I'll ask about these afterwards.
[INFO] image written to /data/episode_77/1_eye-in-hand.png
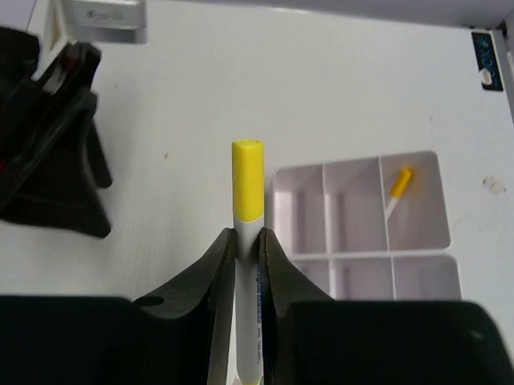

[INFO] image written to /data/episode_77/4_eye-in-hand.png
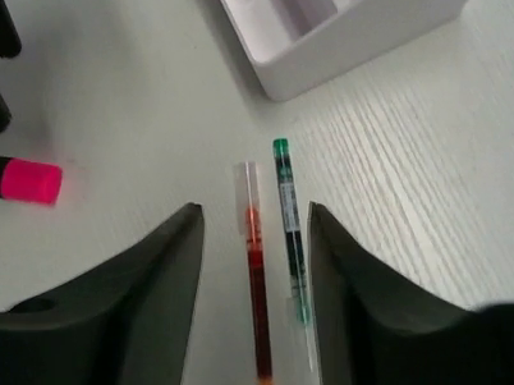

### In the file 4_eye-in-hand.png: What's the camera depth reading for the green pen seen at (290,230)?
It's about 30.7 cm away.

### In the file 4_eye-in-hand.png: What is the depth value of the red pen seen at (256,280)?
It's 30.7 cm away.

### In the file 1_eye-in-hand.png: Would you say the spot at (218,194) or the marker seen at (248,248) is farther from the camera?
the spot at (218,194)

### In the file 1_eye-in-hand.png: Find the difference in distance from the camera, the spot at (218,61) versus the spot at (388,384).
It's 46.4 cm farther away.

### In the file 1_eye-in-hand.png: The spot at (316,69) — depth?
Estimated at 50.3 cm.

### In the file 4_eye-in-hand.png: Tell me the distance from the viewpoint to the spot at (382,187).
The camera is 31.0 cm from the spot at (382,187).

